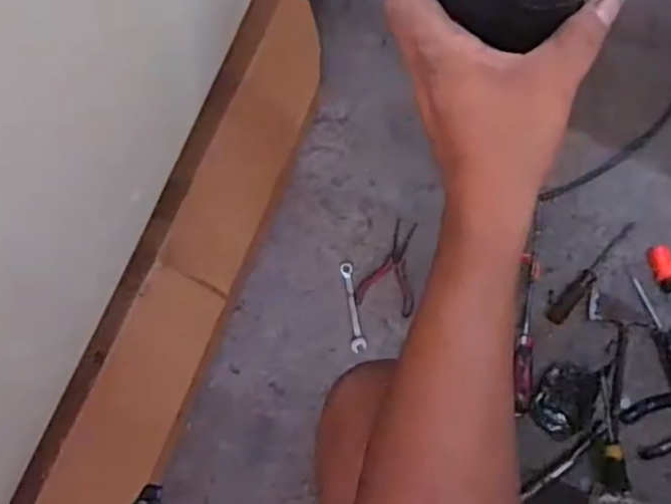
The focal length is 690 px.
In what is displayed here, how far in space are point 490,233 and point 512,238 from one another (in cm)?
1.2

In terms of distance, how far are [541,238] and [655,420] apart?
30.1 centimetres

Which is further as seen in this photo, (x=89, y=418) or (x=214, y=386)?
(x=214, y=386)

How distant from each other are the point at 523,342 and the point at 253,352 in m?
0.387

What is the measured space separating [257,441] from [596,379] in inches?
18.49

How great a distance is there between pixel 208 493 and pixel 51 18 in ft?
2.440

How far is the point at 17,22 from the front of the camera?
13.03 inches

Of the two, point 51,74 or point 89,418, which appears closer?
point 51,74

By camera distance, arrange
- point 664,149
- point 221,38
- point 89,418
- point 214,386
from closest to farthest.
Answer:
point 221,38
point 89,418
point 214,386
point 664,149

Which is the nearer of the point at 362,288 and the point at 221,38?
the point at 221,38

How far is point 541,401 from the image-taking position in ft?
3.048

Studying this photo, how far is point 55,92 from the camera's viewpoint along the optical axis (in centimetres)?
35.8

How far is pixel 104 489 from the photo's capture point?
0.694 metres

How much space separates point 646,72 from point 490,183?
92.3 centimetres

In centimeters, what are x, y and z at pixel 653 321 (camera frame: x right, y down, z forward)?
(45.0, 9.9, 97.0)

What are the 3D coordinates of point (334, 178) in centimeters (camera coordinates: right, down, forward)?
(-0.1, -11.6, 108.7)

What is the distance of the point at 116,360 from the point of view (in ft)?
2.243

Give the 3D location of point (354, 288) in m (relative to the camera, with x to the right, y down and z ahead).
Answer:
(0.028, 0.053, 1.012)

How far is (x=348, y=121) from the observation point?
110.5cm

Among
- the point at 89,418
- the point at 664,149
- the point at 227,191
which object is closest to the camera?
the point at 89,418

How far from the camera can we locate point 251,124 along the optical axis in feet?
2.570

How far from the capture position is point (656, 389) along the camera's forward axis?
94.7cm

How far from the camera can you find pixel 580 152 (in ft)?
3.650
